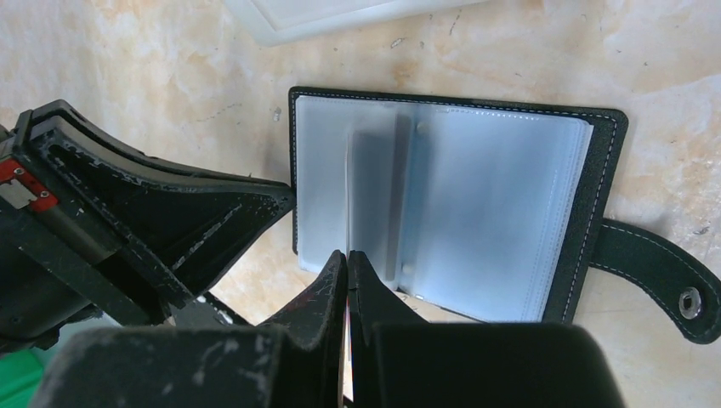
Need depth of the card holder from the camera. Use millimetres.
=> 170 mm.
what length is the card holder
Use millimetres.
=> 151 mm.
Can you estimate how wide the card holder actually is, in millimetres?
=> 102 mm.
